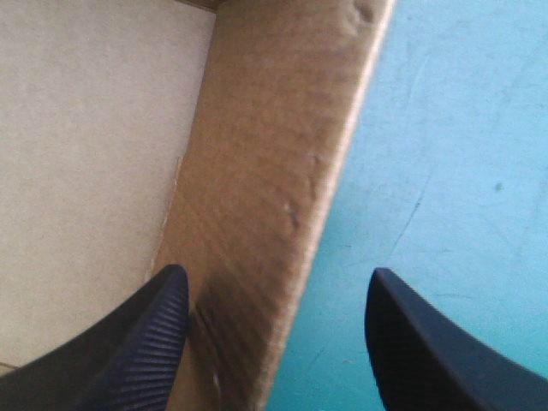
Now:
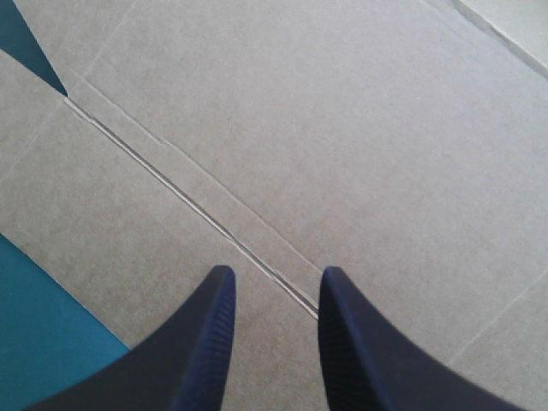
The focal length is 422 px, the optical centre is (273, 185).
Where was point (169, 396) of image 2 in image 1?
on the gripper
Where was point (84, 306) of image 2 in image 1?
out of view
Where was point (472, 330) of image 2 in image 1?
out of view
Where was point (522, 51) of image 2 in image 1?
out of view
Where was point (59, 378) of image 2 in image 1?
out of view
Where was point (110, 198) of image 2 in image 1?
out of view
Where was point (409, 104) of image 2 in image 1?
out of view
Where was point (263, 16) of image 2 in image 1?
out of view
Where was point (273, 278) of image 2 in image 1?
out of view
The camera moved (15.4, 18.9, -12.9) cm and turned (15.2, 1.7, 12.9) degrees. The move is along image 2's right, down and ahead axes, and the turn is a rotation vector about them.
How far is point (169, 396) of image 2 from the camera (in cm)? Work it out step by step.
Same point in image 1: it moves with the camera, so can't triangulate
Depth ≈ 6.1 cm
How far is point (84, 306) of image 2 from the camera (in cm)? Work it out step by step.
Same point in image 1: out of view, so can't triangulate
Depth ≈ 27.7 cm
